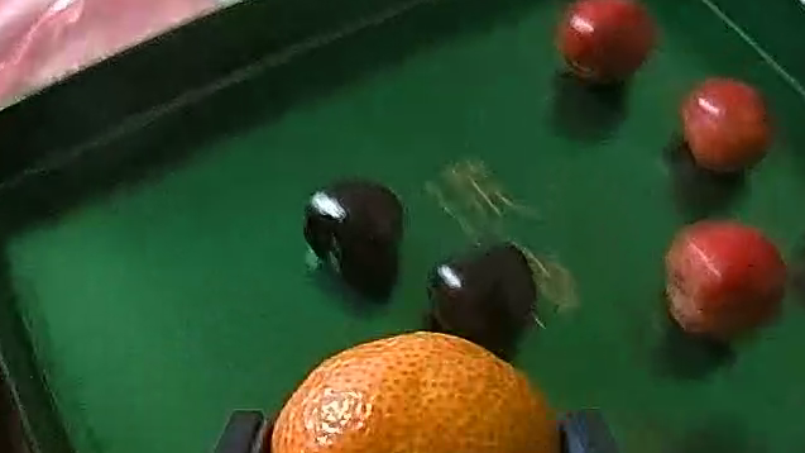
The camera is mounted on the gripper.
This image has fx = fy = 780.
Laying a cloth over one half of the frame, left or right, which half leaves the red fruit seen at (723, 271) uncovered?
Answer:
left
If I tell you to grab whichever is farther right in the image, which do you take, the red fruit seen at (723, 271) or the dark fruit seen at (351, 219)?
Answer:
the red fruit
